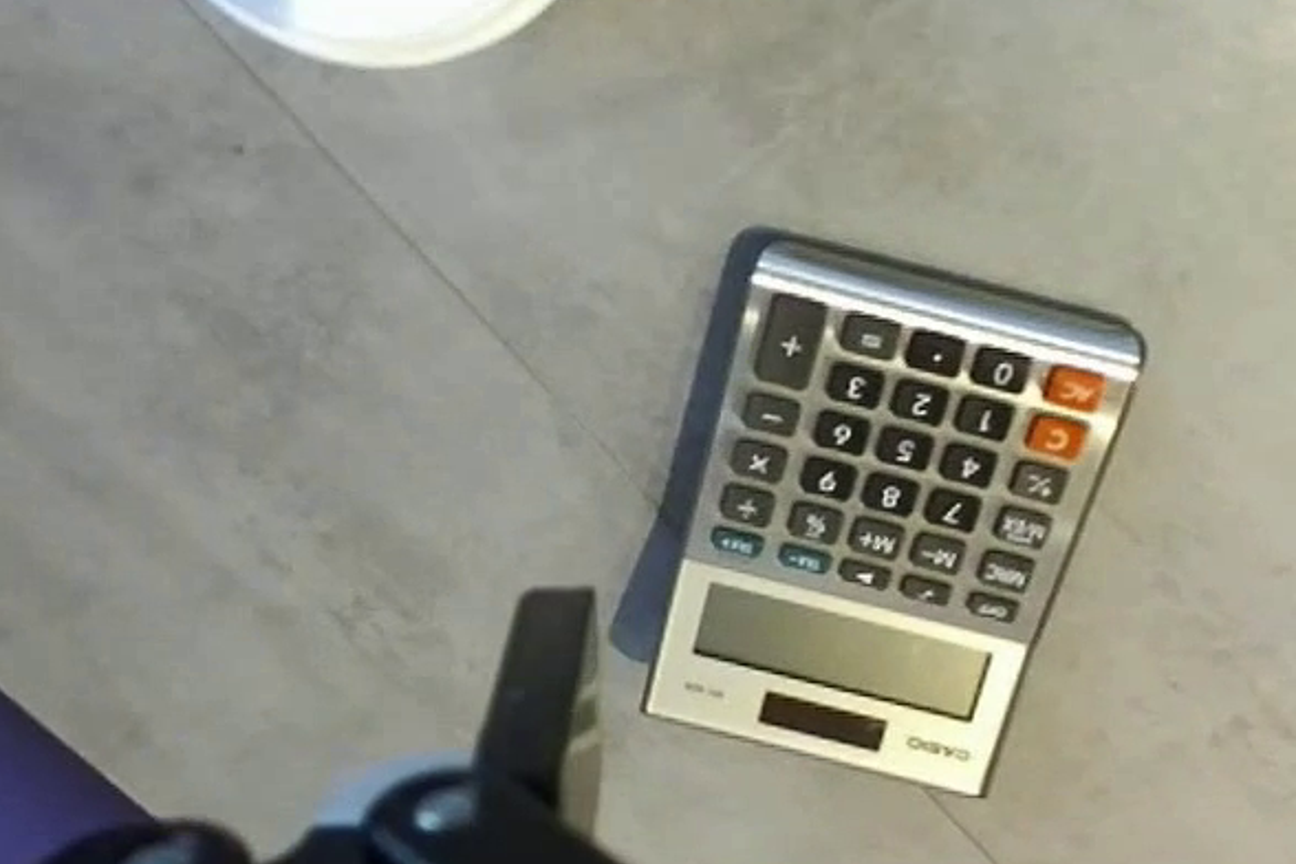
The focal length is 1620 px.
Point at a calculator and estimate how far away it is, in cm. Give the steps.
Position in the image: (929, 389)
Endpoints: (707, 469), (1064, 564)
Size in pixels = sqrt((1064 - 707)^2 + (564 - 469)^2) = 369 px
Actual size: about 9.7 cm
Distance from the camera = focal length * actual size / size in pixels = 1620 * 9.7 / 369 = 42.6 cm
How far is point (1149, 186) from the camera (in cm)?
38.7
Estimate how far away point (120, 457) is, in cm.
46.3
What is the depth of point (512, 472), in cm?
44.9
